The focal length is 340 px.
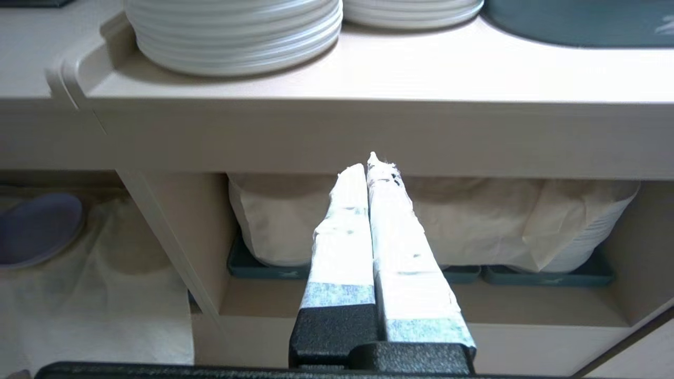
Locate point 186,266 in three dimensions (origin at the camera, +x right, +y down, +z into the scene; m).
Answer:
(-0.242, 0.124, 0.535)

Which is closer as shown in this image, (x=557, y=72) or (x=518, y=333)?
(x=557, y=72)

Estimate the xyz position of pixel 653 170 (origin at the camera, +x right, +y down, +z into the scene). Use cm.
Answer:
(34.2, -2.0, 36.1)

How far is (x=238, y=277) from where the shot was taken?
0.698m

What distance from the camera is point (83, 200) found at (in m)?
0.749

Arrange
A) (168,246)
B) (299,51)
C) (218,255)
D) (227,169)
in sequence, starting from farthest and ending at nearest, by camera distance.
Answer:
(218,255), (168,246), (227,169), (299,51)

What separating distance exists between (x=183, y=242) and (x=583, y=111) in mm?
522

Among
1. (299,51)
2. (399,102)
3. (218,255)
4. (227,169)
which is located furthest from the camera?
(218,255)

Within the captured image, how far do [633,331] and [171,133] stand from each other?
862mm

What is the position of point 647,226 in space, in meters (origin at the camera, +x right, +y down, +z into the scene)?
(0.544, 0.065, 0.585)

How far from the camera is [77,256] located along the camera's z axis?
0.670 meters

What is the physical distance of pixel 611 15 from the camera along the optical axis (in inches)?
14.13

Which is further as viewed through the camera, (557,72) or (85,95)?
(557,72)

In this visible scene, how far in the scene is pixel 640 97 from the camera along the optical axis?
0.307 meters

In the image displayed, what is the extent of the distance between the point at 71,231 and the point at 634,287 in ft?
3.649

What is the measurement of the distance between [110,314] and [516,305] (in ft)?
2.536

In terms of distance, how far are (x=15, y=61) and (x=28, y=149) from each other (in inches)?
3.95

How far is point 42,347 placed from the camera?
0.621 metres

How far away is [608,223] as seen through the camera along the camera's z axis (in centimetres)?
58.1

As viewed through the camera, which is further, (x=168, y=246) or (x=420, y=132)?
(x=168, y=246)

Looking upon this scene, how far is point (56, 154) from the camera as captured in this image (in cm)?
36.9

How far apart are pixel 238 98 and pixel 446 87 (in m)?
0.195

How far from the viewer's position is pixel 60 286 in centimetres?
63.9
